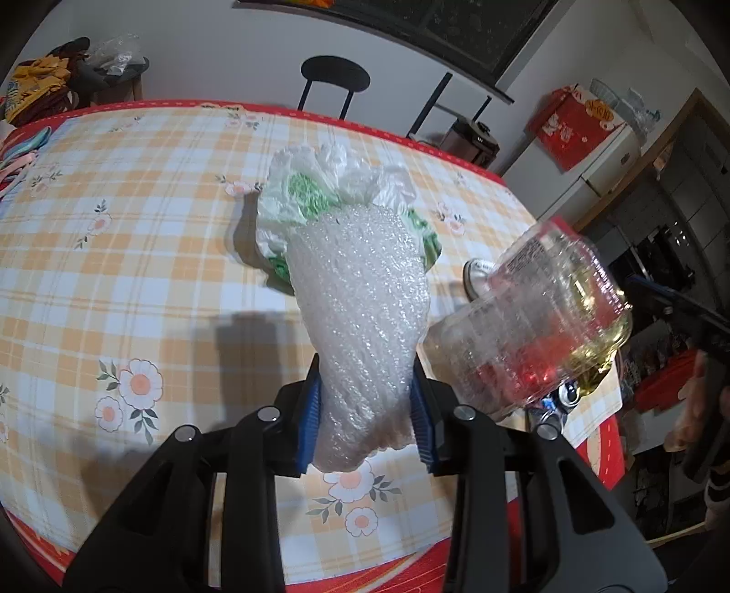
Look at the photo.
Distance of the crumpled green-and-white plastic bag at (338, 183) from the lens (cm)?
The camera is 24.5 cm from the crumpled green-and-white plastic bag at (338, 183).
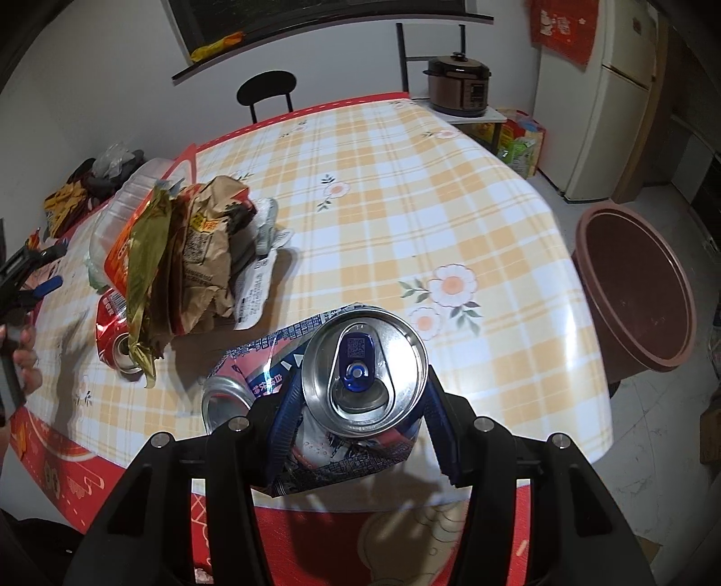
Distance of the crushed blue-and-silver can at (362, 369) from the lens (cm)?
The camera is 10.6 cm from the crushed blue-and-silver can at (362, 369).
